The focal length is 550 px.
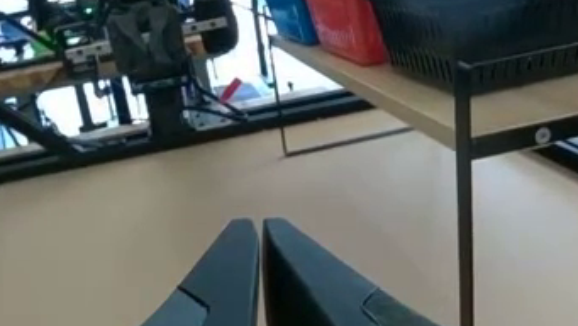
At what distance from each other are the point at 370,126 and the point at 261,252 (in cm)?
63.2

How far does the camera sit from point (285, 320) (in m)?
0.087

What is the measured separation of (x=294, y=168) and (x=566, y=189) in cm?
25.9

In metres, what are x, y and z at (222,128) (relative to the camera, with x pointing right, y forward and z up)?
(-0.092, 0.757, 0.048)

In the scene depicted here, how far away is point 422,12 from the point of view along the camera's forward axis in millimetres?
313

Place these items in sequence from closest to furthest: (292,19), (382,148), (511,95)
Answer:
(511,95) → (292,19) → (382,148)

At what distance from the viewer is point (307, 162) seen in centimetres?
63.1

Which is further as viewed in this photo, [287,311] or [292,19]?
[292,19]

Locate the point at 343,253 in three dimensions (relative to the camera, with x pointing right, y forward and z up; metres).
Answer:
(0.042, 0.449, -0.072)

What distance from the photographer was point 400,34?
1.146 ft

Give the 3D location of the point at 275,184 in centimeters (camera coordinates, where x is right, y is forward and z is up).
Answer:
(-1.6, 58.5, -2.2)

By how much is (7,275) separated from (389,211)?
0.343m

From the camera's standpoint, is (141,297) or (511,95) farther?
(141,297)

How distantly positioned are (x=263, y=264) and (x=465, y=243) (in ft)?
0.675

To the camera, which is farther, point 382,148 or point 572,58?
point 382,148

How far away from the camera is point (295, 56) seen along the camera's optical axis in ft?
1.578

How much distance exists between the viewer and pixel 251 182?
59.8 centimetres

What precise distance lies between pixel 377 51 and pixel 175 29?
249 millimetres

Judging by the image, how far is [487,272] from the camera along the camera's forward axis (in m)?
0.409

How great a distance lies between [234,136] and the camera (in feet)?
2.502

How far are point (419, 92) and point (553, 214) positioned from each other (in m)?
0.221

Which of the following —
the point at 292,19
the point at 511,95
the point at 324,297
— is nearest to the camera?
the point at 324,297

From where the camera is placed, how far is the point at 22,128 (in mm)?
669
